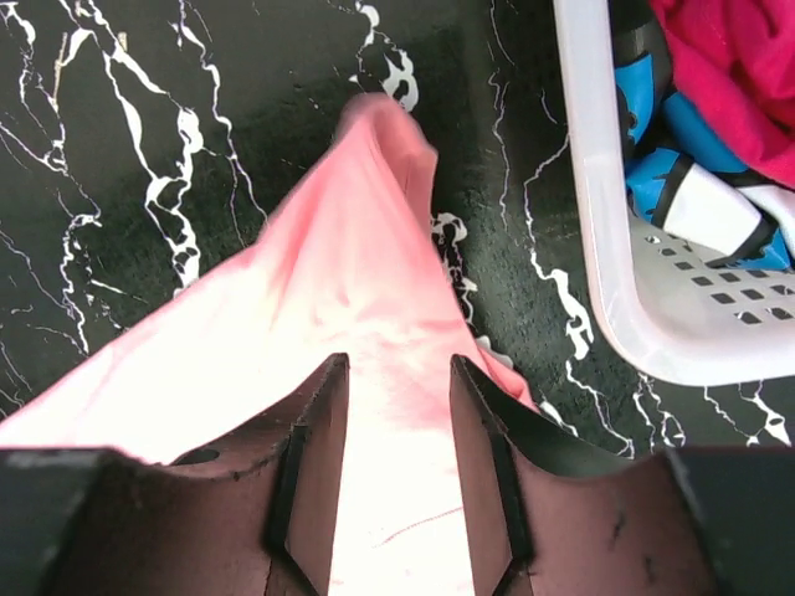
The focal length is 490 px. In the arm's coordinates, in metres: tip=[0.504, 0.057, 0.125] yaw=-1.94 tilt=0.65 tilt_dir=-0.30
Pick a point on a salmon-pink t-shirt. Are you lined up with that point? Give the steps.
Salmon-pink t-shirt: pixel (337, 286)
Where the gripper would land, going straight down: (409, 300)
Gap right in the picture ≈ -0.036 m
Gap up in the picture ≈ 0.007 m
Picture right, in the arm's axes = (cos(yaw), sin(yaw)) = (cos(-1.94), sin(-1.94)) = (-0.361, -0.933)
Picture up, in the arm's axes = (-sin(yaw), cos(yaw)) = (0.933, -0.361)
Move = gap right * picture right + gap up * picture up = -0.036 * (-0.361, -0.933) + 0.007 * (0.933, -0.361) = (0.020, 0.031) m
Target = tip + move = (0.504, 0.057) + (0.020, 0.031) = (0.524, 0.088) m
Distance to move = sqrt(0.020^2 + 0.031^2) = 0.037 m
Lined up (within 0.02 m)? 0.037 >= 0.02, so no
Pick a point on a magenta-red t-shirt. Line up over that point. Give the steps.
Magenta-red t-shirt: pixel (733, 63)
Where the gripper would land, going straight down: (409, 300)
Gap right in the picture ≈ 0.099 m
Gap up in the picture ≈ 0.089 m
Picture right, in the arm's axes = (cos(yaw), sin(yaw)) = (cos(-1.94), sin(-1.94)) = (-0.361, -0.933)
Picture up, in the arm's axes = (-sin(yaw), cos(yaw)) = (0.933, -0.361)
Move = gap right * picture right + gap up * picture up = 0.099 * (-0.361, -0.933) + 0.089 * (0.933, -0.361) = (0.047, -0.124) m
Target = tip + move = (0.504, 0.057) + (0.047, -0.124) = (0.551, -0.067) m
Distance to move = sqrt(0.047^2 + (-0.124)^2) = 0.133 m
Lined up before the move (within 0.02 m)? 0.133 >= 0.02, so no
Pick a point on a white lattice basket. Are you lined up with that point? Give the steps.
White lattice basket: pixel (596, 248)
Where the gripper would land, going straight down: (409, 300)
Gap right in the picture ≈ 0.059 m
Gap up in the picture ≈ 0.035 m
Picture right, in the arm's axes = (cos(yaw), sin(yaw)) = (cos(-1.94), sin(-1.94)) = (-0.361, -0.933)
Picture up, in the arm's axes = (-sin(yaw), cos(yaw)) = (0.933, -0.361)
Move = gap right * picture right + gap up * picture up = 0.059 * (-0.361, -0.933) + 0.035 * (0.933, -0.361) = (0.011, -0.068) m
Target = tip + move = (0.504, 0.057) + (0.011, -0.068) = (0.515, -0.011) m
Distance to move = sqrt(0.011^2 + (-0.068)^2) = 0.069 m
Lined up (within 0.02 m)? 0.069 >= 0.02, so no
